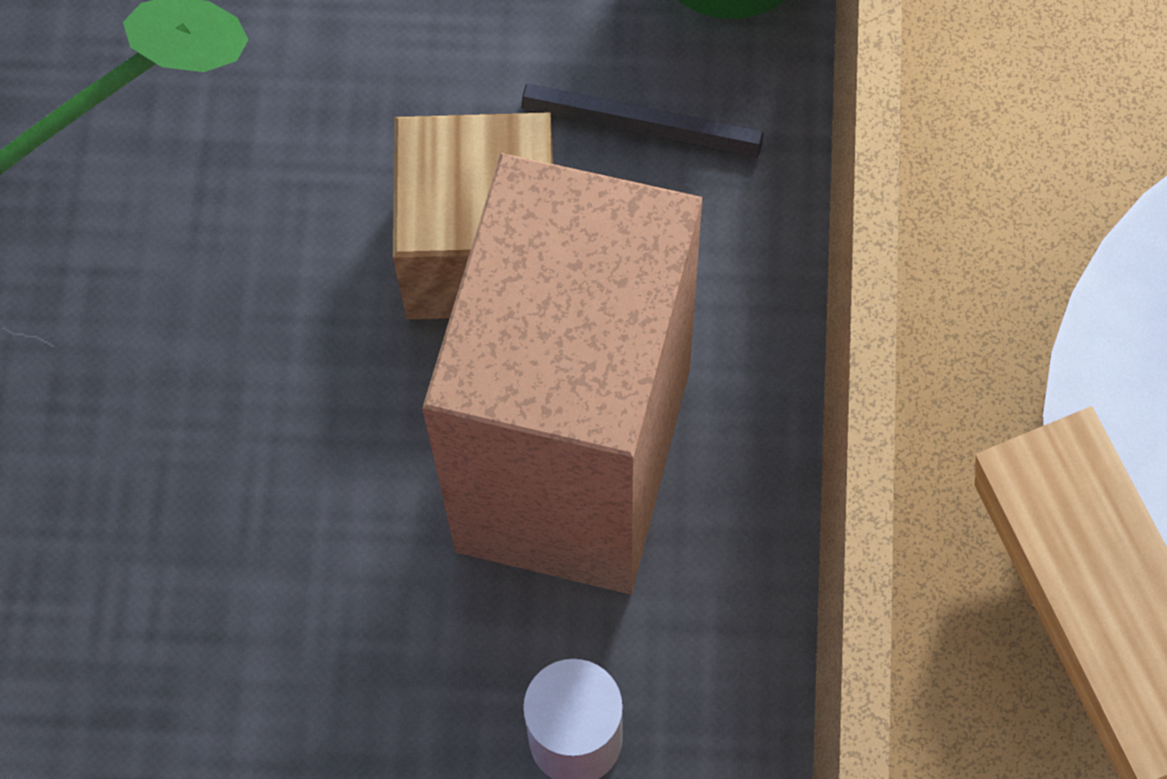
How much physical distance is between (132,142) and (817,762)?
0.822 ft

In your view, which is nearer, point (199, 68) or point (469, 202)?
point (199, 68)

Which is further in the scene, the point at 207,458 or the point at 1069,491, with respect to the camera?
the point at 207,458

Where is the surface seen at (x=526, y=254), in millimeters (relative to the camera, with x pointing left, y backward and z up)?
(12, -475, 29)

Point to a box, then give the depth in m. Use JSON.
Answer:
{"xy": [564, 370], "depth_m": 0.465}

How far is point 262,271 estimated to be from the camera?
0.585 m

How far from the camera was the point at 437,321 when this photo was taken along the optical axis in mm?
579

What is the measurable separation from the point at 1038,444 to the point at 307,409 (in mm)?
187

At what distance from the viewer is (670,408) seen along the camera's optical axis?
1.748 feet

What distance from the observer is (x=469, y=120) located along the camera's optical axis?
0.556 meters

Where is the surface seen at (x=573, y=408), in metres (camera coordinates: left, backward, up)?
(0.002, -0.462, -0.004)

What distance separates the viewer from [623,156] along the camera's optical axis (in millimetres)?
596

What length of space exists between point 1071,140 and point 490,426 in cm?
21.3

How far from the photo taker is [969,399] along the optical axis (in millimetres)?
564

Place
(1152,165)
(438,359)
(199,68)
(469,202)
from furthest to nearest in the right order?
(1152,165)
(469,202)
(438,359)
(199,68)

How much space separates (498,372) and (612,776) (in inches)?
4.76

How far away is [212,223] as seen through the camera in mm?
591

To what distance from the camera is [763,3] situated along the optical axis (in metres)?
0.608
